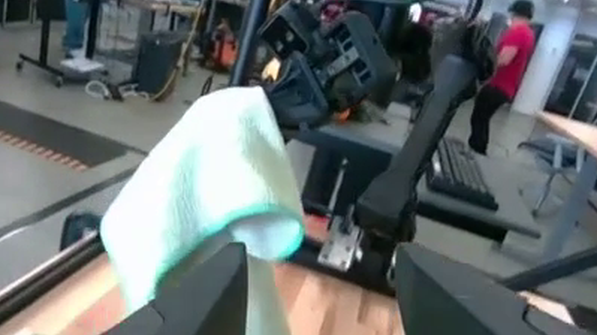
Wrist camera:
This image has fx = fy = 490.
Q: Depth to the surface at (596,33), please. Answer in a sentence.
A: The estimated depth of the surface at (596,33) from the camera is 177 in.
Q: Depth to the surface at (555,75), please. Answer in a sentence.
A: The estimated depth of the surface at (555,75) from the camera is 182 in.
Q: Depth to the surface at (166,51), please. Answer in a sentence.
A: The estimated depth of the surface at (166,51) from the camera is 182 in.
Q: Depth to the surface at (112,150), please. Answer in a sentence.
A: The estimated depth of the surface at (112,150) from the camera is 125 in.
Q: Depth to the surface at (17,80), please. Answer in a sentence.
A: The estimated depth of the surface at (17,80) from the camera is 157 in.
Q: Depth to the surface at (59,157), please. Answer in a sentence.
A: The estimated depth of the surface at (59,157) from the camera is 112 in.
